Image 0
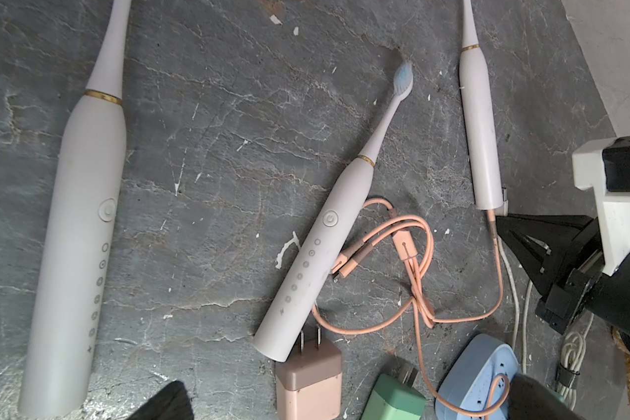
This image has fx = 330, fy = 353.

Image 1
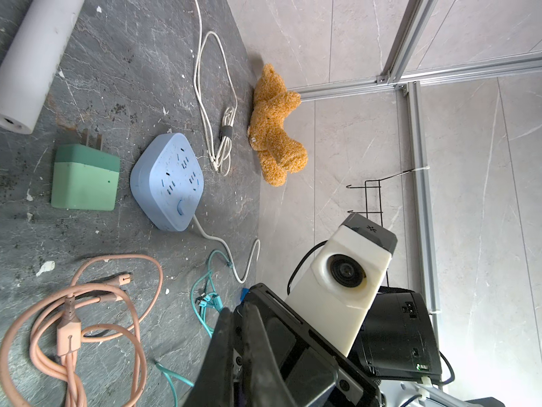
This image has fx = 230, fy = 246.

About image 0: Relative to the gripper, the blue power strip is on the right.
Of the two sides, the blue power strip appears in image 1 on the left.
